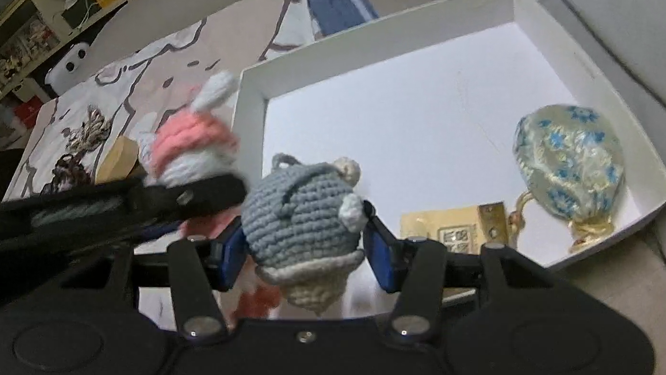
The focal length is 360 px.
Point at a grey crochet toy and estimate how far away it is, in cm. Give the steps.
Pixel: (302, 220)
Edges: (243, 229), (359, 238)
Span in pixels = √((359 - 243)² + (238 - 229)²) = 116 px
Actual span ≈ 3.9 cm
Distance from the camera = focal length × actual span / span in pixels = 360 × 3.9 / 116 = 12.1 cm
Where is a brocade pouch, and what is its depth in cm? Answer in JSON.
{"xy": [567, 163], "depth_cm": 19.6}
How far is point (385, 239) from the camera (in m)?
0.10
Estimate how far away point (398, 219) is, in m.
0.26
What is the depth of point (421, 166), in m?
0.28
